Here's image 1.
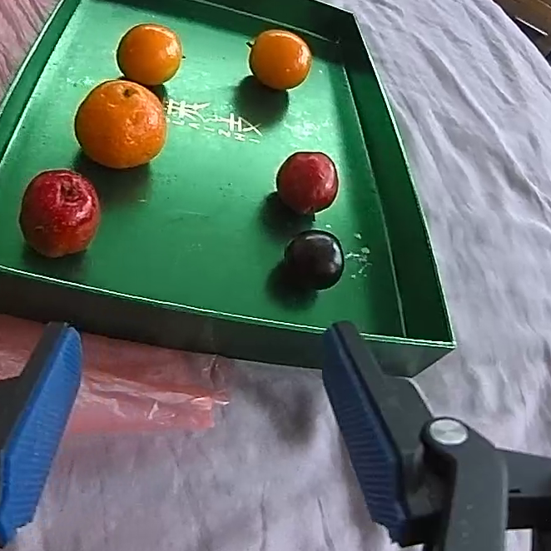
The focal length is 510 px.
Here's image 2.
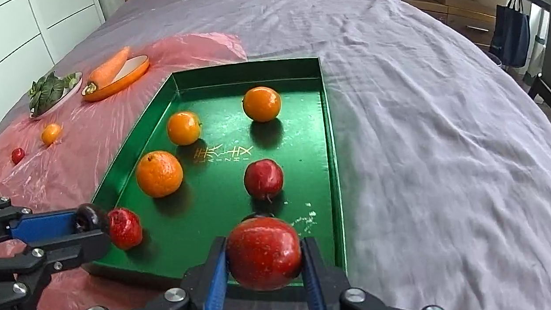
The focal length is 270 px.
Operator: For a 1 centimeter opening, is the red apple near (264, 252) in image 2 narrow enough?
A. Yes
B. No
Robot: B
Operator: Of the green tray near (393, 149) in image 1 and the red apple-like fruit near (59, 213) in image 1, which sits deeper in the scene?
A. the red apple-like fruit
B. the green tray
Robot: B
